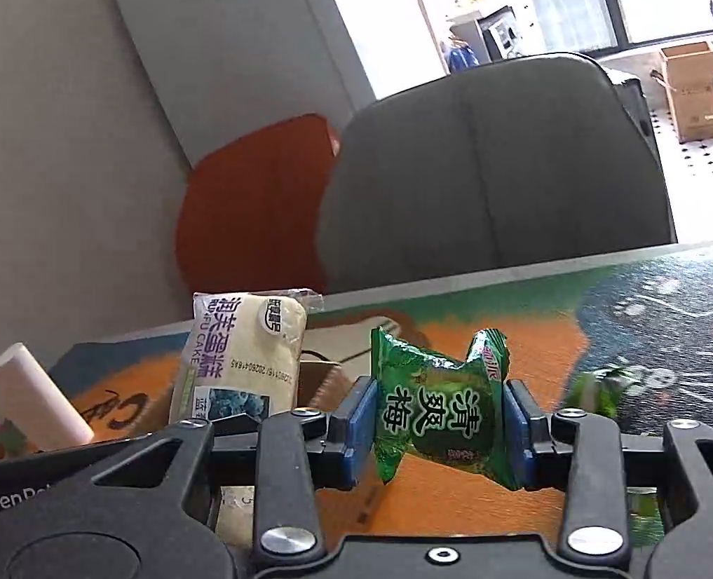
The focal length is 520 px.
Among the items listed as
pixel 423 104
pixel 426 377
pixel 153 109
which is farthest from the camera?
pixel 153 109

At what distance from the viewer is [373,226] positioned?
72.7cm

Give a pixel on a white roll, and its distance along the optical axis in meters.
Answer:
(43, 398), 0.540 meters

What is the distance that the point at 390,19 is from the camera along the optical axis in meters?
1.037

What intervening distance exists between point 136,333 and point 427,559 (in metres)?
0.848

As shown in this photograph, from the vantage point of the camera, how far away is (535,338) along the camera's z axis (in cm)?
40.8

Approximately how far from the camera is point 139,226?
112.7 cm

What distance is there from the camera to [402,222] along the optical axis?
72.5cm

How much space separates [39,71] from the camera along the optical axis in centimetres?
90.1

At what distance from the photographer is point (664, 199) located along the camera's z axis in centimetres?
50.1

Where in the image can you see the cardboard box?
[316, 377]

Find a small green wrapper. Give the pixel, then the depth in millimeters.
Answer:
(596, 391), 294 millimeters

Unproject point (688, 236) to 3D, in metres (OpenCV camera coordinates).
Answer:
(1.135, -0.178, 1.544)

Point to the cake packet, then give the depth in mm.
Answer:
[242, 356], 208 mm

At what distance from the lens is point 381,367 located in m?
0.141

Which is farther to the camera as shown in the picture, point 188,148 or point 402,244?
point 188,148

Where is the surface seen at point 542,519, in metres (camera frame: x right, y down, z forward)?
(0.104, 0.137, 0.273)

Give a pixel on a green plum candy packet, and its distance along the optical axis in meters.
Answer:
(439, 405), 0.131 meters

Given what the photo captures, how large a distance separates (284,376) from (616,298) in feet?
1.014

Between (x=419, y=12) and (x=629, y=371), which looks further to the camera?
(x=419, y=12)

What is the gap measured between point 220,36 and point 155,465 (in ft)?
3.560

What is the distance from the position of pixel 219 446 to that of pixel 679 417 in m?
0.296
